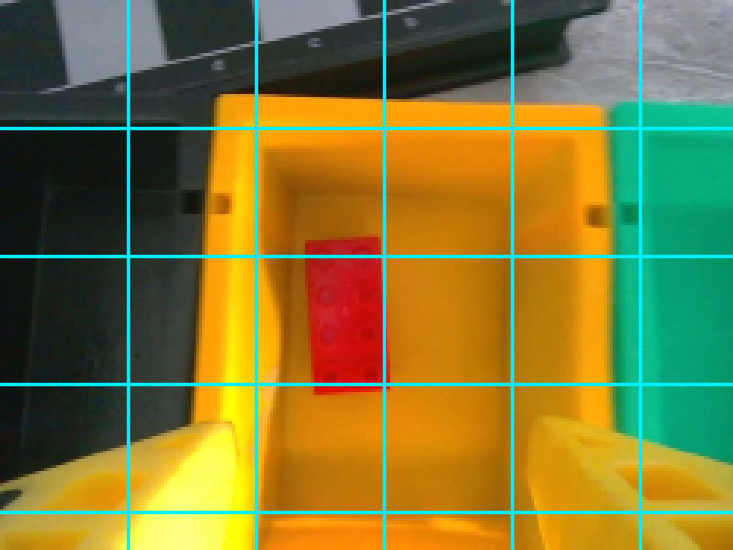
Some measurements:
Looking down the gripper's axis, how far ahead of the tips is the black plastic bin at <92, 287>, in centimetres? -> 11.7 cm.
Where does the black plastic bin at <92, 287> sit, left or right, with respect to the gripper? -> Left.
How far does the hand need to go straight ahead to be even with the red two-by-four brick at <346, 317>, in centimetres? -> 8.4 cm.
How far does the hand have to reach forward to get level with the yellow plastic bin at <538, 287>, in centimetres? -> 7.9 cm.
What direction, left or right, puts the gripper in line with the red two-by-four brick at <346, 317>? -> Left.
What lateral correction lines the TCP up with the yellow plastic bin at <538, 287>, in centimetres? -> Right 5.9 cm.
